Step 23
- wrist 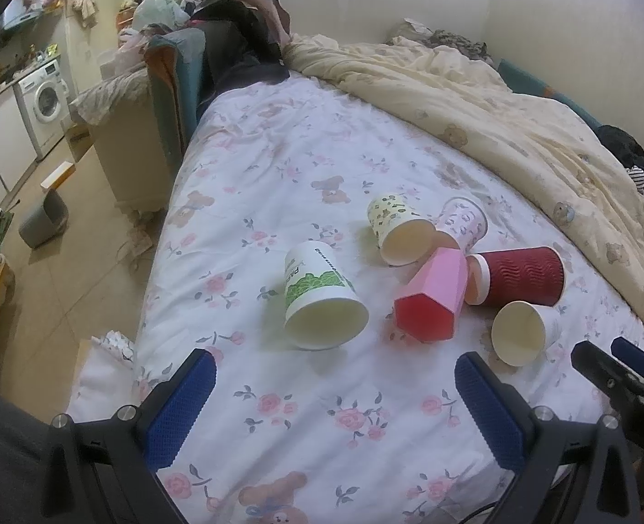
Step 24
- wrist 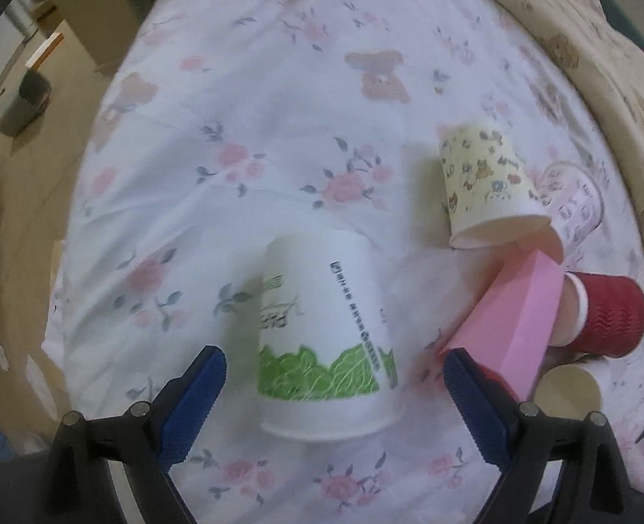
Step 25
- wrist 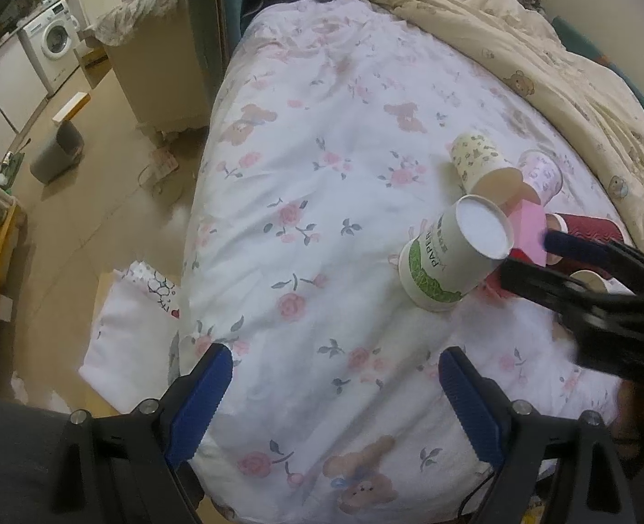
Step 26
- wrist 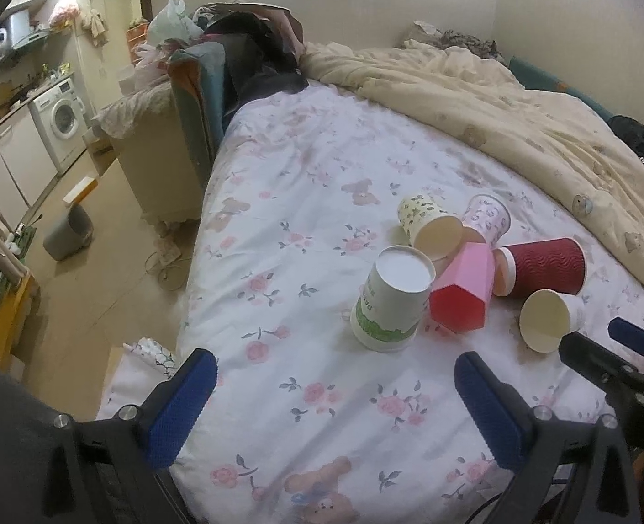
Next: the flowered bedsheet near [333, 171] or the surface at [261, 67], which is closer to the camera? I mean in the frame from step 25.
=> The nearer one is the flowered bedsheet near [333, 171].
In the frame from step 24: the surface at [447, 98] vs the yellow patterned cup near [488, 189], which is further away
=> Farther: the surface at [447, 98]
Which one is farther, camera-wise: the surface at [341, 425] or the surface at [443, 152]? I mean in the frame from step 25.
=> The surface at [443, 152] is the more distant one.
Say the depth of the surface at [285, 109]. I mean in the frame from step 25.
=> The camera is 27.9 cm from the surface at [285, 109].
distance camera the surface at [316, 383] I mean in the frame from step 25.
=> It's 17.8 cm away.
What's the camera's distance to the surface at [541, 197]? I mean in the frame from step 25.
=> The camera is 23.8 cm from the surface at [541, 197].
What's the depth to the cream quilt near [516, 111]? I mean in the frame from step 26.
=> Roughly 65.6 cm from the viewpoint.
